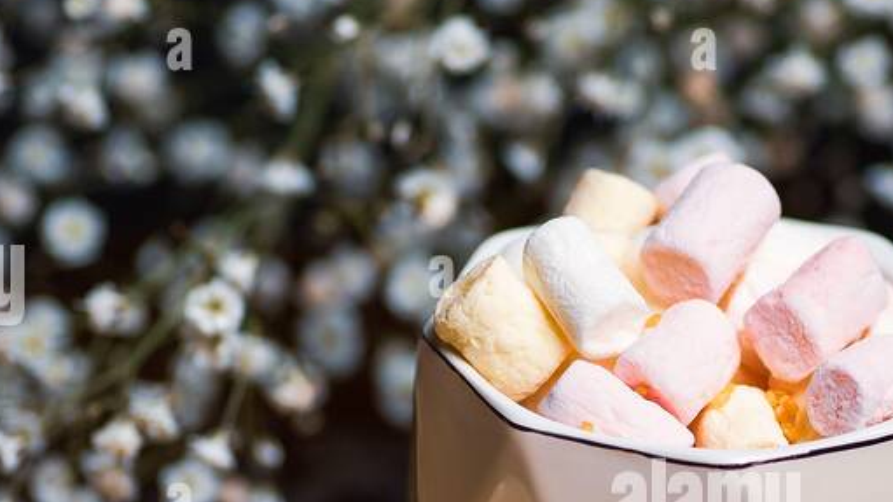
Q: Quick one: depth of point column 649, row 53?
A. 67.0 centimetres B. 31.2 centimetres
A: A
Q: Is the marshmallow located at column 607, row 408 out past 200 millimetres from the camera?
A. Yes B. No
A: A
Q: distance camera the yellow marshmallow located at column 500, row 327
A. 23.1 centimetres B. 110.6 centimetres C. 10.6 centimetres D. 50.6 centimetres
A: D
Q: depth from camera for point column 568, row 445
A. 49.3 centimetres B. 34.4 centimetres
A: A
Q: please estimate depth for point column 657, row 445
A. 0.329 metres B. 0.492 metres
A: B
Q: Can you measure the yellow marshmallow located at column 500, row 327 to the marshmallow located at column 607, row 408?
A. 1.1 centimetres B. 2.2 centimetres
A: B
